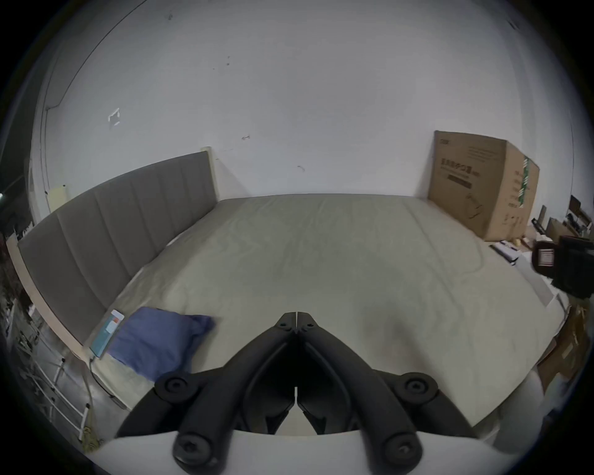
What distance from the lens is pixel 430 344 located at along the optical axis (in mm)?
239

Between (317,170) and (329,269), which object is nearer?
(329,269)

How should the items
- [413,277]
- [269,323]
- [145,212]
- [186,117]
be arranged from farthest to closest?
[186,117] > [145,212] > [413,277] > [269,323]

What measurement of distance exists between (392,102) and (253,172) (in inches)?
39.21

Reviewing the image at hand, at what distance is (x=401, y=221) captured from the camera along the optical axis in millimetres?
694

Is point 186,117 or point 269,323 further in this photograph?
point 186,117

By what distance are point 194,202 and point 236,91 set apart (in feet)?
2.38

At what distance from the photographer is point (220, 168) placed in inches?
41.11

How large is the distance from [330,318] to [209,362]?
0.26 metres

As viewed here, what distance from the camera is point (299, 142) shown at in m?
0.95

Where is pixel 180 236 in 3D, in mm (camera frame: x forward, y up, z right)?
(687, 7, -533)

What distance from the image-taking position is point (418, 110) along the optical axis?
74.6 centimetres

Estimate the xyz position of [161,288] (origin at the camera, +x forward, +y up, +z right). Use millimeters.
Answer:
(402, -148, -400)

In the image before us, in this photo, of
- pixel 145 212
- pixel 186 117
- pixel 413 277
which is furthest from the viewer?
pixel 186 117

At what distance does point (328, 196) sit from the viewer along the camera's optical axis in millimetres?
1017

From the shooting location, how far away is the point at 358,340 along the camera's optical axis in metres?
0.28

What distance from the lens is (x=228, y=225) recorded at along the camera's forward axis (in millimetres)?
747

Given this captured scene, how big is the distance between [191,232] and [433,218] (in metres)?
1.18

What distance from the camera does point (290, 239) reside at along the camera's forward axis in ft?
2.00

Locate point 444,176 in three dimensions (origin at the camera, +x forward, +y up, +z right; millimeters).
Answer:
(806, 393, 928)

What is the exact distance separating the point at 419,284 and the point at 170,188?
0.99 m

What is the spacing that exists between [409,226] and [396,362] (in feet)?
1.92

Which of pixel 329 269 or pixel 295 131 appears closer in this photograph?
pixel 329 269
